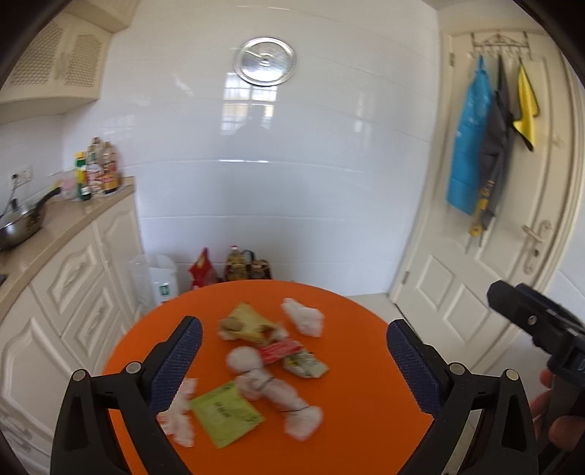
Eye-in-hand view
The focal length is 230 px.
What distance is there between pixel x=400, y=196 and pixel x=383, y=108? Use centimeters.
Around 48.5 centimeters.
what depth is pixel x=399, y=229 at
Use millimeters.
Around 1209 millimeters.
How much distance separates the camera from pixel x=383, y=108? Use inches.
Around 35.6 inches.
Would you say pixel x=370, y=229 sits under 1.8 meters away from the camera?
Yes.
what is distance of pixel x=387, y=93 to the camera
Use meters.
Around 0.861 meters.
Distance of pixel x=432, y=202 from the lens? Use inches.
Around 45.2 inches.
